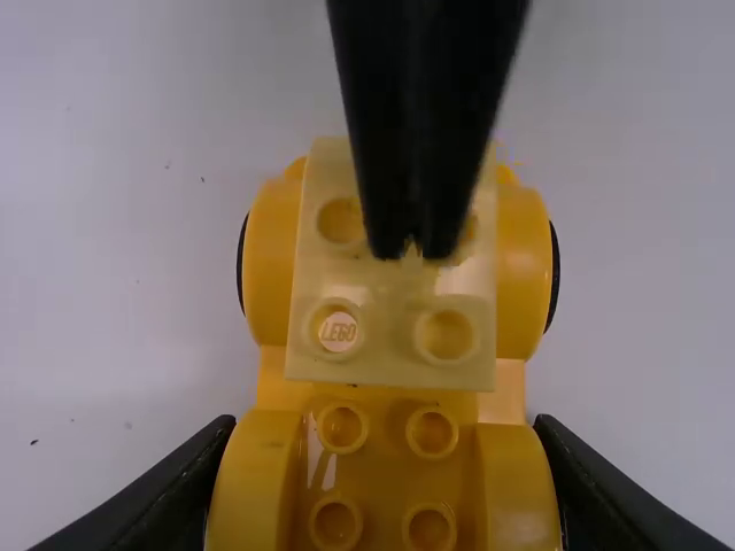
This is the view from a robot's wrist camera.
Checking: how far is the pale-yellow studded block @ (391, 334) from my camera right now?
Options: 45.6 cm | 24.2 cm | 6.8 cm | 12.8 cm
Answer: 6.8 cm
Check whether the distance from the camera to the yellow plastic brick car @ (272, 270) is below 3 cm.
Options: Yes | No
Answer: No
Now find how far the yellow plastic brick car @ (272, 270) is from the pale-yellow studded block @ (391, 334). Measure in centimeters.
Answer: 2.5 cm
